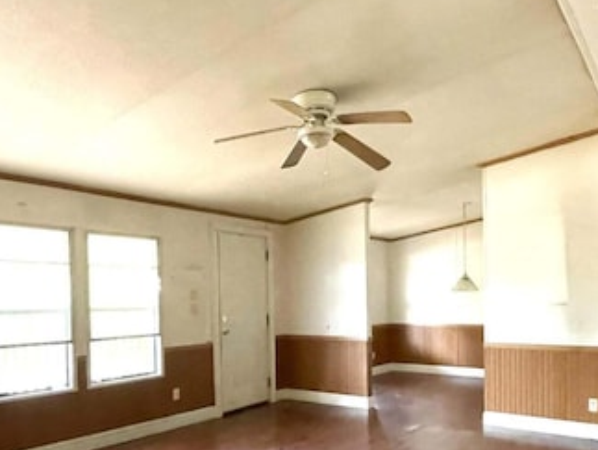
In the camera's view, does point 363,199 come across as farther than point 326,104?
Yes

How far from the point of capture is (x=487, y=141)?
481cm

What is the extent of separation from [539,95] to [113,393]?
4.61 metres

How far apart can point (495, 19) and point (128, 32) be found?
6.17 ft

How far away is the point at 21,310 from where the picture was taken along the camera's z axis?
4570 millimetres

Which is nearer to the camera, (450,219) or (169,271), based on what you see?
(169,271)

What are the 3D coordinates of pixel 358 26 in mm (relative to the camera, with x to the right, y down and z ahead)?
(319, -986, 2814)

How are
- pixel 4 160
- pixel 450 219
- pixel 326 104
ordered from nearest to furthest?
pixel 326 104, pixel 4 160, pixel 450 219

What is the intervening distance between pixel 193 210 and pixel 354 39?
3.62m

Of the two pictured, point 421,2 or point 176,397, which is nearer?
point 421,2

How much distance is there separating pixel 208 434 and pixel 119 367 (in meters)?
1.14

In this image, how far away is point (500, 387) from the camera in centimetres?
509

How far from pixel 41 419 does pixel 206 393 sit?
74.4 inches

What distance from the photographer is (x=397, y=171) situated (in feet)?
17.8

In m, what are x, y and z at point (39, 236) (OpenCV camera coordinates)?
(-2.29, 0.14, 4.83)

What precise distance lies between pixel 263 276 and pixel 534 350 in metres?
3.58

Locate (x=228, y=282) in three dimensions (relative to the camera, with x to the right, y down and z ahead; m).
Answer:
(-0.85, 0.75, 6.46)

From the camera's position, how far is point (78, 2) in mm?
2462

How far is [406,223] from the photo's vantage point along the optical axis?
27.8 ft

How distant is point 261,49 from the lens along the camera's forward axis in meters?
2.92

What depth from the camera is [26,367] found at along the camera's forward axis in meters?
4.53

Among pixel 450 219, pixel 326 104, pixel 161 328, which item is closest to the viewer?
pixel 326 104

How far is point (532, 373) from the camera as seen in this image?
4.86 m
